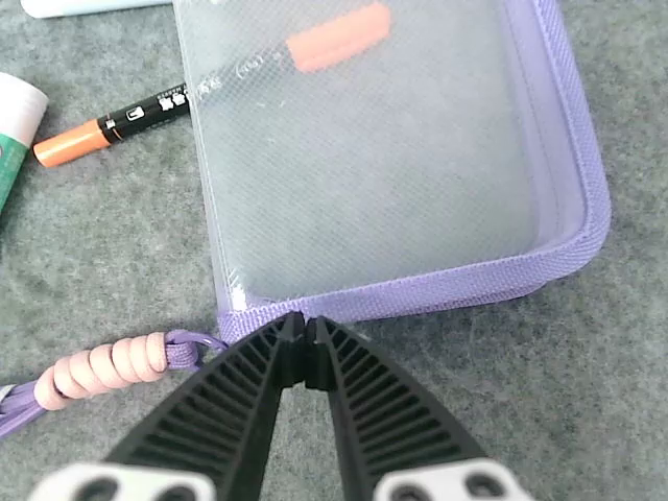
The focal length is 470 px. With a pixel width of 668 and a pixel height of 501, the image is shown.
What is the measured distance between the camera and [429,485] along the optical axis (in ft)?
0.238

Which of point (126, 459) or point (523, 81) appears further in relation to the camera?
point (523, 81)

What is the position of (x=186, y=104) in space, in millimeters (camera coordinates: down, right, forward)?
(-56, -60, 180)

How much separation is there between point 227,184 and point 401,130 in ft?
0.228

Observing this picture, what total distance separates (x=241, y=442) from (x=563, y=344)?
0.120 meters

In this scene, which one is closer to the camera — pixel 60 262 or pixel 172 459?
pixel 172 459

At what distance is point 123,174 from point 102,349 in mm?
66

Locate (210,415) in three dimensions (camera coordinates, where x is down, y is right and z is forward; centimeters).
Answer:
(3.2, -2.6, 9.1)

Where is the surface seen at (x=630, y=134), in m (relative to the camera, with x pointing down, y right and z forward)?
(-0.044, 0.108, 0.178)

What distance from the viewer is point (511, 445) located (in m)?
0.155

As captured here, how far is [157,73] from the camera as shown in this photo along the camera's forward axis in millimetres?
189

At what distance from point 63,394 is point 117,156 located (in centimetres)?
8.8

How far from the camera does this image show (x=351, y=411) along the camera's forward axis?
0.306ft

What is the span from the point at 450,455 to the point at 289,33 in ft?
0.557

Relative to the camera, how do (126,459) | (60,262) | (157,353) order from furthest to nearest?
(60,262) → (157,353) → (126,459)

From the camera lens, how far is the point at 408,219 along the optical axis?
17.3 cm

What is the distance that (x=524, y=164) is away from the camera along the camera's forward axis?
17.6 centimetres

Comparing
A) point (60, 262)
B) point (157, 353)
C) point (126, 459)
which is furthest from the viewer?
point (60, 262)

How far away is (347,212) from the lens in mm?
174

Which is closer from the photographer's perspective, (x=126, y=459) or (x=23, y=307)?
(x=126, y=459)

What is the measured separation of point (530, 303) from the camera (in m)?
0.164

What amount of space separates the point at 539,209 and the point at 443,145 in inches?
1.66

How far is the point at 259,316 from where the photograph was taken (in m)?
0.148
